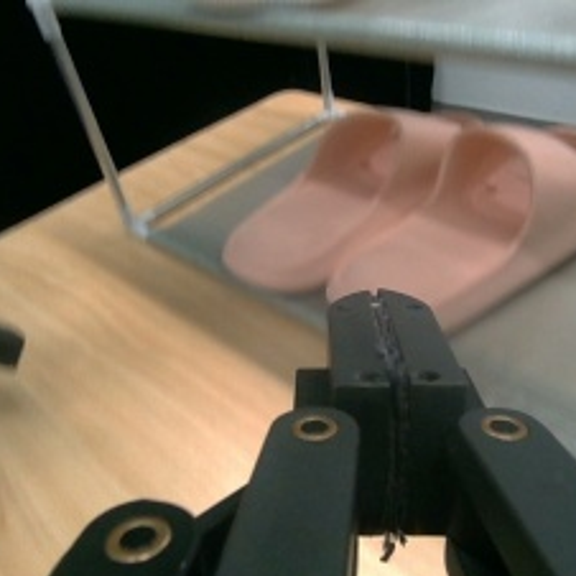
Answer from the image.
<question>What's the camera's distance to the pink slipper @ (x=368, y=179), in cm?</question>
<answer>42.8 centimetres</answer>
